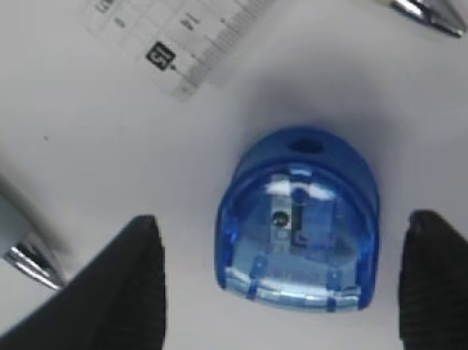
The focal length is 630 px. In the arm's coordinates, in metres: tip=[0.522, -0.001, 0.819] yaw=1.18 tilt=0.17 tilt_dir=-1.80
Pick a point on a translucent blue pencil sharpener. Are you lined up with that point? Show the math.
Translucent blue pencil sharpener: pixel (297, 229)
Where the gripper would land: (286, 192)
Offset right in the picture: about 0.002 m
Offset up in the picture: about -0.010 m
Picture right, in the arm's axes = (cos(yaw), sin(yaw)) = (cos(1.18), sin(1.18)) = (0.381, 0.925)
Picture up, in the arm's axes = (-sin(yaw), cos(yaw)) = (-0.925, 0.381)
Move = offset right * picture right + offset up * picture up = 0.002 * (0.381, 0.925) + (-0.010) * (-0.925, 0.381) = (0.010, -0.002) m
New position = tip + move = (0.522, -0.001) + (0.010, -0.002) = (0.532, -0.003) m
Length of the move = sqrt(0.010^2 + (-0.002)^2) = 0.010 m
Lined up (within 0.02 m)? 0.010 < 0.02, so yes
